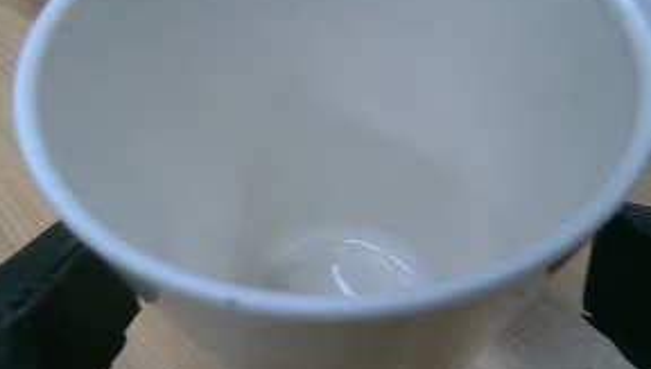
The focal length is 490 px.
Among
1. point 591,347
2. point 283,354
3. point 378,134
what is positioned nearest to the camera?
point 283,354

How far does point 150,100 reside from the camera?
0.269 ft

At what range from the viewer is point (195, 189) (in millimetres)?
103

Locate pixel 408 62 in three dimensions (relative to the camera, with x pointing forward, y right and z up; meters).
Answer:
(0.098, 0.016, 0.024)

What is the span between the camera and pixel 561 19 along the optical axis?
0.07 meters

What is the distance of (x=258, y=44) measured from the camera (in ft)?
0.31

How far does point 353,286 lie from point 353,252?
0.01 metres

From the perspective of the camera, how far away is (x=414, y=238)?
5.46 inches

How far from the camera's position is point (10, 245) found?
0.525 feet

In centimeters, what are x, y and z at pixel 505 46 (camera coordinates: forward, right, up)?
(8.0, 2.9, 2.2)

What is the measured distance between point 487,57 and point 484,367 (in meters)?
0.09

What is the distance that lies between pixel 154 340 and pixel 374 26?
106 millimetres

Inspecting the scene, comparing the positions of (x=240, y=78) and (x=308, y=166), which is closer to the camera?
(x=240, y=78)

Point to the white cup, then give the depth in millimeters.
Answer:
[335,173], 130 millimeters

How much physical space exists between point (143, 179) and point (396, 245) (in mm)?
82

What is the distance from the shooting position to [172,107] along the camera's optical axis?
88 millimetres

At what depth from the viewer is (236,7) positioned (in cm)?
8.8

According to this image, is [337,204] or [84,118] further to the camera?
[337,204]
